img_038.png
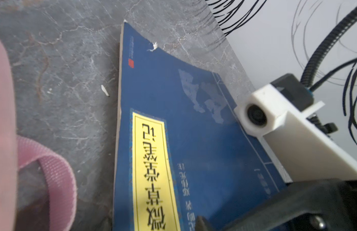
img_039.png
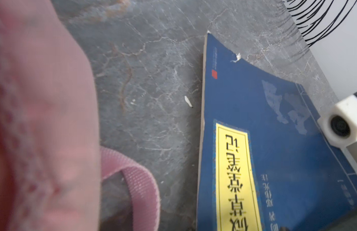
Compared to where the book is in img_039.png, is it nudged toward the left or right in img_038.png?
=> Left
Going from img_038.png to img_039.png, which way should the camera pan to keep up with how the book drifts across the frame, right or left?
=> Right
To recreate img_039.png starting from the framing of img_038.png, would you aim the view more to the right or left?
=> Left
